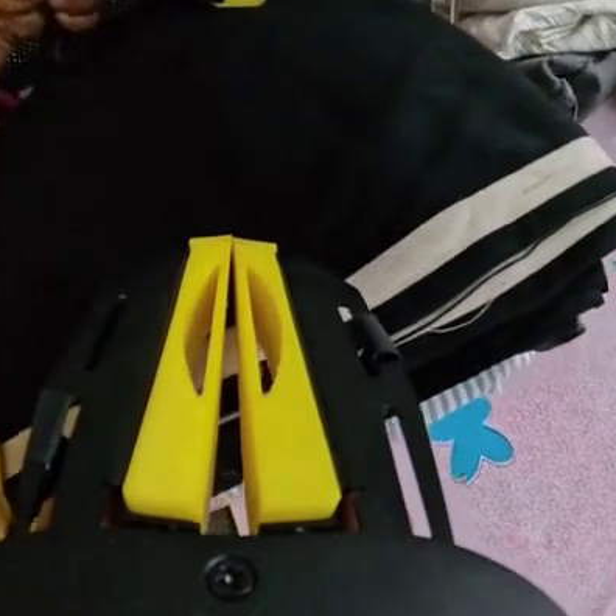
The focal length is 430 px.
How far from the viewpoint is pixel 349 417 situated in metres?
0.078

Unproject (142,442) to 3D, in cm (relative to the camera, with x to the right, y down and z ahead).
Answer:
(-2.6, 2.3, 6.7)

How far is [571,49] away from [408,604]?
3.022 feet

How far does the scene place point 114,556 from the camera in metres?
0.048

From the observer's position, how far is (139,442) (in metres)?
0.067

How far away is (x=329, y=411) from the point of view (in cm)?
7.8

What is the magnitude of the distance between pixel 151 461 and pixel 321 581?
0.105 ft

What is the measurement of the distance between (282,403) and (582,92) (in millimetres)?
881

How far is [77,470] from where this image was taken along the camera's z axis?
0.200 feet

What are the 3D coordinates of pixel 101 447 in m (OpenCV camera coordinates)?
(-0.033, 0.024, 0.065)

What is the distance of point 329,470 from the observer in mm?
70

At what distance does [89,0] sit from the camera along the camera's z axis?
0.695 feet

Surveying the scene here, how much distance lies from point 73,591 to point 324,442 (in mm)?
45

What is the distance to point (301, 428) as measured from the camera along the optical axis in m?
0.075

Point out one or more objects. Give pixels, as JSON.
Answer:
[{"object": "sweatpants", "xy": [265, 131]}, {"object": "striped cuffs", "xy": [506, 224]}]
